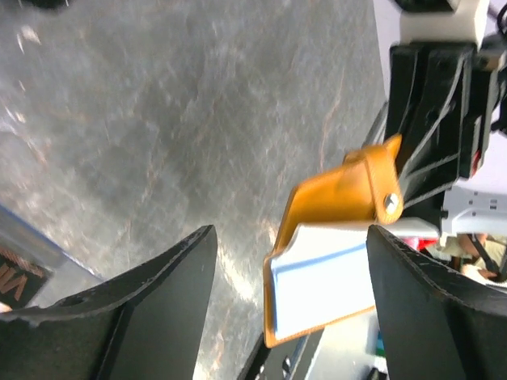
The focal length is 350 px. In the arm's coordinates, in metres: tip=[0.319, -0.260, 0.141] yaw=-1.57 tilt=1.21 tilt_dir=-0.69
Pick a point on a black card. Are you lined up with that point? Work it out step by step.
Black card: pixel (4, 275)
Where the gripper would land if lowered straight down: (106, 209)
Error right in the image: about -0.061 m
Error up in the image: about -0.021 m
Image right, in the arm's axes = (cos(yaw), sin(yaw)) = (cos(-1.57), sin(-1.57)) = (0.001, -1.000)
Image up, in the arm's axes = (-sin(yaw), cos(yaw)) = (1.000, 0.001)
Move = error right * image right + error up * image up = -0.061 * (0.001, -1.000) + (-0.021) * (1.000, 0.001) = (-0.021, 0.061) m
Target = tip + move = (0.319, -0.260) + (-0.021, 0.061) = (0.298, -0.199) m
Length of the move = sqrt((-0.021)^2 + 0.061^2) = 0.065 m
Lined up (within 0.02 m)? 0.065 >= 0.02, so no
